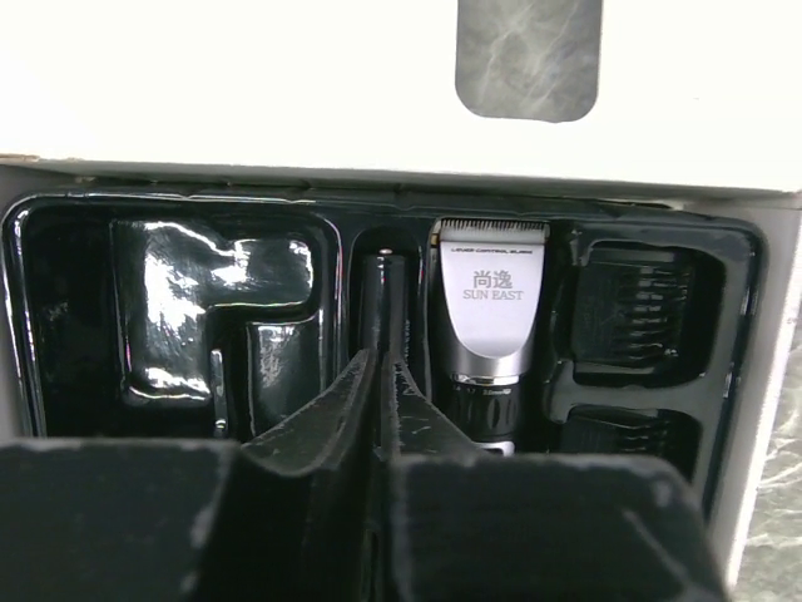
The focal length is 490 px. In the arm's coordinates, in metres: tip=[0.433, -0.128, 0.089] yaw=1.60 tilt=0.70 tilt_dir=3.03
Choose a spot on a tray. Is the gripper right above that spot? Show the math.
Tray: pixel (176, 201)
Where the gripper would land: (375, 343)
Error right in the image ≈ -0.065 m
Error up in the image ≈ 0.049 m
Image right, in the arm's axes = (cos(yaw), sin(yaw)) = (cos(1.60), sin(1.60)) = (-0.029, 1.000)
Image up, in the arm's axes = (-sin(yaw), cos(yaw)) = (-1.000, -0.029)
Move = error right * image right + error up * image up = -0.065 * (-0.029, 1.000) + 0.049 * (-1.000, -0.029) = (-0.047, -0.066) m
Target = tip + move = (0.433, -0.128) + (-0.047, -0.066) = (0.386, -0.194) m
Distance to move = sqrt((-0.047)^2 + (-0.066)^2) = 0.081 m
Lined up (within 0.02 m)? 0.081 >= 0.02, so no
